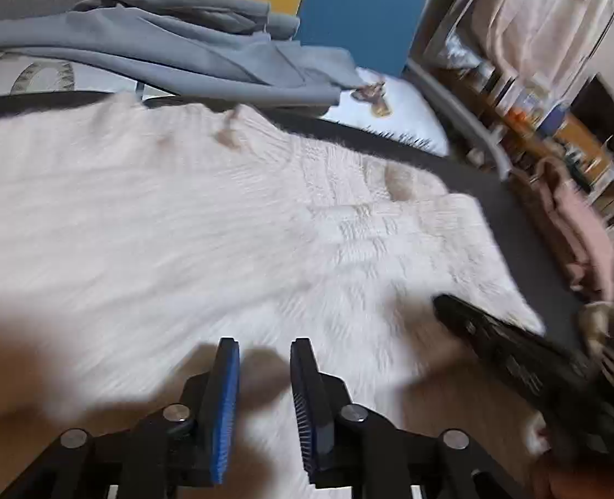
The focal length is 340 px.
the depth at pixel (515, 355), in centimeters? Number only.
15.0
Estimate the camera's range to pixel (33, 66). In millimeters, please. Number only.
347
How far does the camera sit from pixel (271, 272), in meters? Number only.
0.181
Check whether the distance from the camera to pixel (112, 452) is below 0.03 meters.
No.
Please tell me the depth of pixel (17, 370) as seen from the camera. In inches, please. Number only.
3.9
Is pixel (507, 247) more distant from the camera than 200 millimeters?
Yes.
